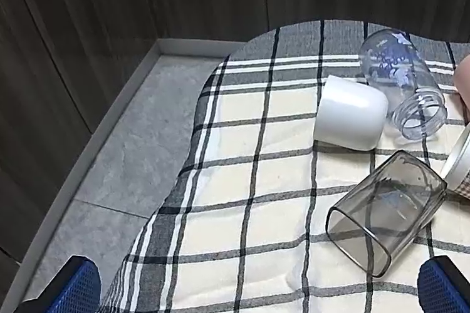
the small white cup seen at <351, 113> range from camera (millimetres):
354
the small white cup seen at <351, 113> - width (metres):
0.07
